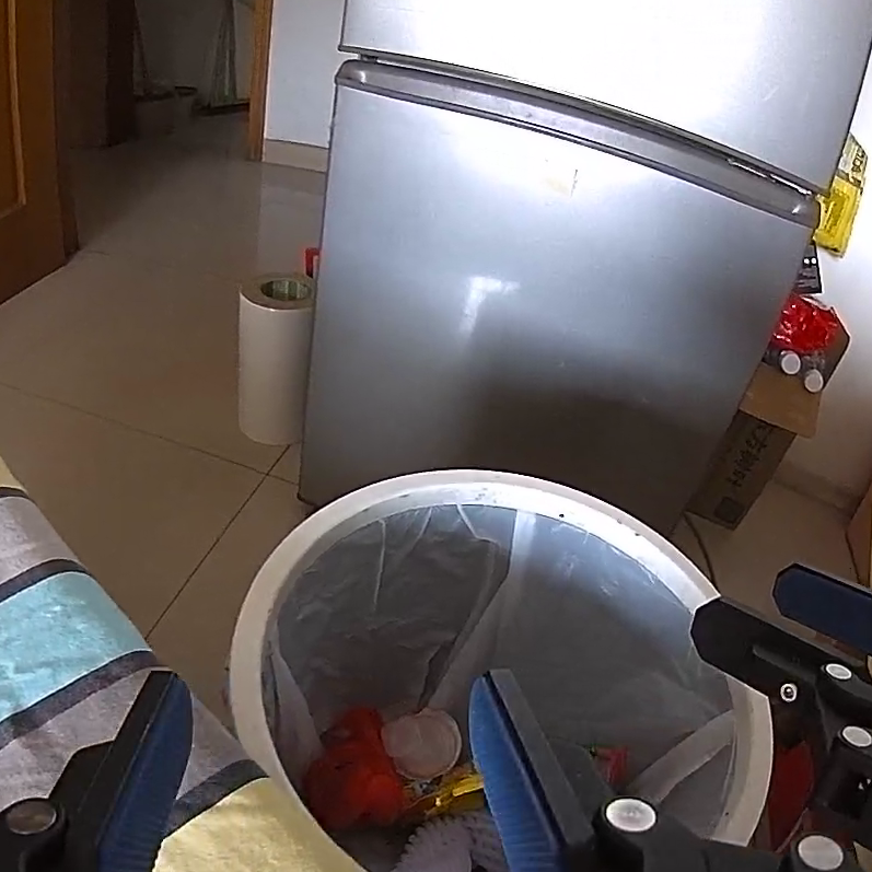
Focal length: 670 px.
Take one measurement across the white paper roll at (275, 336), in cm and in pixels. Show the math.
Actual size: about 27.4 cm
Endpoints: (273, 444), (277, 274)
Size in pixels = sqrt((277 - 273)^2 + (444 - 274)^2) = 170 px
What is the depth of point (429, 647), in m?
0.417
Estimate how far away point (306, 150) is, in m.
2.266
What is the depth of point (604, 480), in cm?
72.1
